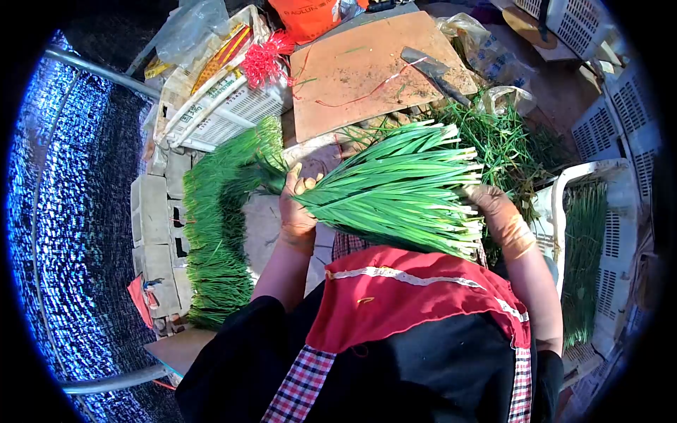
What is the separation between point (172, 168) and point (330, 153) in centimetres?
101.8

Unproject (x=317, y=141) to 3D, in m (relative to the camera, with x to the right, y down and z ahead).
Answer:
(-0.089, -0.269, 0.889)

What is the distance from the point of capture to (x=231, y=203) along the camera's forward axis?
995 millimetres

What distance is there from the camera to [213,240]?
3.380 ft

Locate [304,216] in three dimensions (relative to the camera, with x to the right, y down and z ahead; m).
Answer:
(-0.059, 0.019, 0.376)

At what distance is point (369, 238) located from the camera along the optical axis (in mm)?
329

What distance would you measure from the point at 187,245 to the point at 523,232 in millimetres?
1491

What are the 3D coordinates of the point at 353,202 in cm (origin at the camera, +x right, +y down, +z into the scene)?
(2.2, -0.4, 32.8)

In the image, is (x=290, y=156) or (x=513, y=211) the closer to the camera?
(x=513, y=211)

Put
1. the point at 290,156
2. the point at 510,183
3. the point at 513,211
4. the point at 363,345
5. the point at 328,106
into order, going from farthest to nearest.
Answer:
the point at 290,156 → the point at 328,106 → the point at 510,183 → the point at 513,211 → the point at 363,345

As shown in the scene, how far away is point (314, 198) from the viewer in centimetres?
36.2

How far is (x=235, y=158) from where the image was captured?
976mm

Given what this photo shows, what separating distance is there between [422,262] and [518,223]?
182 millimetres

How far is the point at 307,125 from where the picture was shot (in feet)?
2.054

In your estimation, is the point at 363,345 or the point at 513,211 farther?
the point at 513,211

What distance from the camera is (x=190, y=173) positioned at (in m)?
1.077

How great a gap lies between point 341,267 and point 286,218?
7.07 inches

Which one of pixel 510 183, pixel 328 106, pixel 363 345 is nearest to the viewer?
pixel 363 345

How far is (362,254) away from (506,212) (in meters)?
0.225

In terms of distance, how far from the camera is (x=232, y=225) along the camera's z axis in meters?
0.972

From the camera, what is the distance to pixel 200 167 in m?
1.049

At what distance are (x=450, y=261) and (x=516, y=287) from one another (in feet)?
0.497

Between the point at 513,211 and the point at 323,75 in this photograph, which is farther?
the point at 323,75
